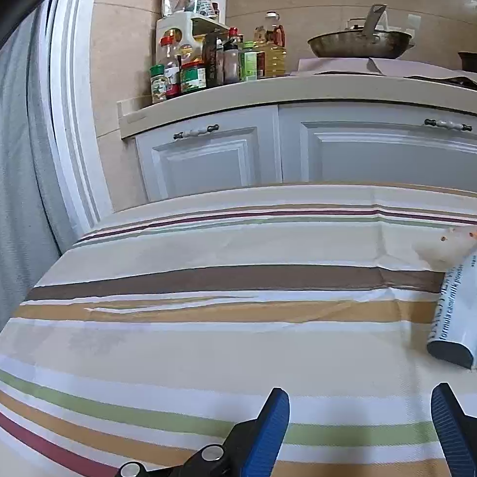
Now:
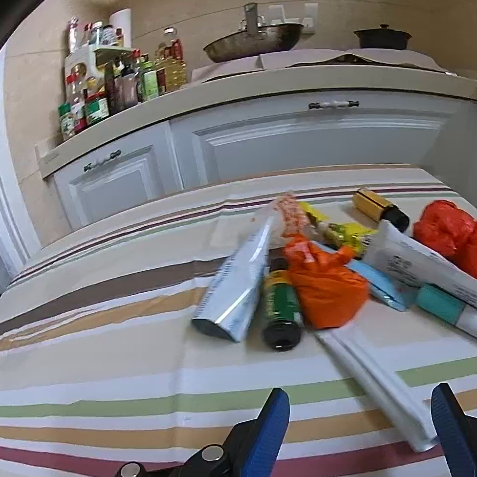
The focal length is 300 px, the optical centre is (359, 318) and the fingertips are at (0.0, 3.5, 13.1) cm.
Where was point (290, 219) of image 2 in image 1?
out of view
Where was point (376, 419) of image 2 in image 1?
out of view
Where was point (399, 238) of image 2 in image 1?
out of view
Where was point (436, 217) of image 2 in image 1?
out of view
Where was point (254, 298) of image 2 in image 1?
out of view
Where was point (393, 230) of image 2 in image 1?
out of view
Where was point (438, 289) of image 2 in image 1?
out of view
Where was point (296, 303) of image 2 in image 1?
out of view
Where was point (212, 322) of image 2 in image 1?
[465, 348]
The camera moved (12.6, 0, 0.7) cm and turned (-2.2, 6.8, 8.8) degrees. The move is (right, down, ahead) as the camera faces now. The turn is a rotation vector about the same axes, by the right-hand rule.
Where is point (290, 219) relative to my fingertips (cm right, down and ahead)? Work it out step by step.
Match in image 1: out of view, so can't triangulate
Estimated depth ≈ 22.5 cm
Right of the camera ≈ -5.6 cm
Down from the camera ≈ -7.9 cm
Offset = (right, down, depth) - fingertips = (-5.6, -7.9, 22.5) - (0.0, 3.5, 13.1) = (-5.6, -11.4, 9.4) cm
If I closed now, would that point be between the fingertips? no
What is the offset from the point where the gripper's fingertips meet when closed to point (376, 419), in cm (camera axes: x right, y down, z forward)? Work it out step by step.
Match in image 1: out of view, so can't triangulate
Estimated depth ≈ 14.2 cm
Right of the camera ≈ 0.8 cm
Down from the camera ≈ 5.0 cm
Offset = (right, down, depth) - fingertips = (0.8, 5.0, 14.2) - (0.0, 3.5, 13.1) = (0.8, 1.5, 1.1) cm
If I closed now, would that point be between the fingertips? maybe
